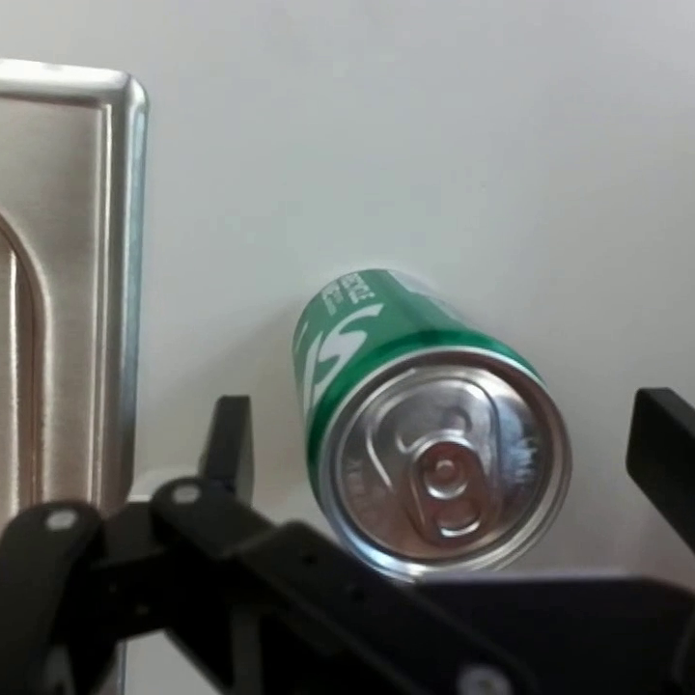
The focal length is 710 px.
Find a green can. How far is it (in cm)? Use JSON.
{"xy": [437, 435], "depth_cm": 16.3}
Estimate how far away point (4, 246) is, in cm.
24.4
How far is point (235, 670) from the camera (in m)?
0.102
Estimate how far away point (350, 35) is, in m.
0.236
